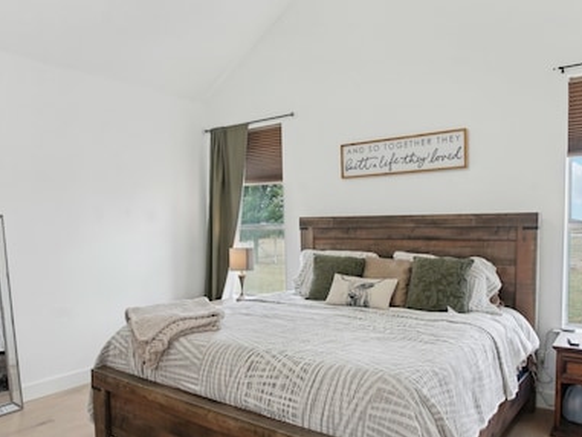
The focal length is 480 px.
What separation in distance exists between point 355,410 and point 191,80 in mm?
3870

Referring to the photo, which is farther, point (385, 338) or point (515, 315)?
point (515, 315)

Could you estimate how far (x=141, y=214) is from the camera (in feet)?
15.1

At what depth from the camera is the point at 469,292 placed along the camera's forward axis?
306 centimetres

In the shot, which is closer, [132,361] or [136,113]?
[132,361]

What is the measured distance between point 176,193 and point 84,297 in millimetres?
1354

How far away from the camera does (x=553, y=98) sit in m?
3.19

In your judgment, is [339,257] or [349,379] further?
[339,257]

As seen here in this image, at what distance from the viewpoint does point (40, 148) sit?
382 cm

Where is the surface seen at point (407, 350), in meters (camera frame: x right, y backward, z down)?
(0.53, -2.19, 0.60)

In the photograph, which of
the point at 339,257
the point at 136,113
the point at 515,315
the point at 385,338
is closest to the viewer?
the point at 385,338

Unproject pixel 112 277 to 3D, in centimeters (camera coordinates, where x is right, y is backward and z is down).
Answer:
(-160, -436, 52)

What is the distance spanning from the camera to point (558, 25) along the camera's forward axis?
3.15m

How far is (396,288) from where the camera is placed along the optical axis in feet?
10.7

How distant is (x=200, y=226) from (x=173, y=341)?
2.75 meters

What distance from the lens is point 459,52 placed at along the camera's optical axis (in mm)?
3570

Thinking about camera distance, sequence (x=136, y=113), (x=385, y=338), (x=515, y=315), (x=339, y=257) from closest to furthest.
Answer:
1. (x=385, y=338)
2. (x=515, y=315)
3. (x=339, y=257)
4. (x=136, y=113)

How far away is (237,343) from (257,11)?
10.7ft

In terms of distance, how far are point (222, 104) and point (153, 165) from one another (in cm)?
100

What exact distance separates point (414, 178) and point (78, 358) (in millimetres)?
3163

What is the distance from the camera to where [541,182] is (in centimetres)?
326

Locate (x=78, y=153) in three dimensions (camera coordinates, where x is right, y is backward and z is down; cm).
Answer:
(-180, -409, -55)

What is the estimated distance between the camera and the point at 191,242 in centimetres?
512
